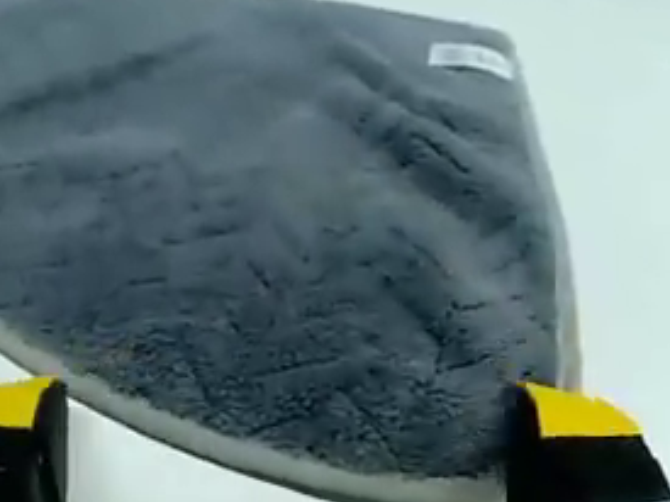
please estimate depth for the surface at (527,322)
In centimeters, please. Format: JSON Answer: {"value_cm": 15.4}
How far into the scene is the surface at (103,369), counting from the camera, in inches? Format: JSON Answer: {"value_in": 5.3}
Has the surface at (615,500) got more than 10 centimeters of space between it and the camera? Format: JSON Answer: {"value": false}
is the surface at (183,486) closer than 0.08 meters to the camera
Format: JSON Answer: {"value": false}
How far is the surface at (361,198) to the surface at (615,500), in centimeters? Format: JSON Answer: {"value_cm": 14.3}
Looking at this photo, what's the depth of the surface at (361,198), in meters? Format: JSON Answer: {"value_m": 0.194}
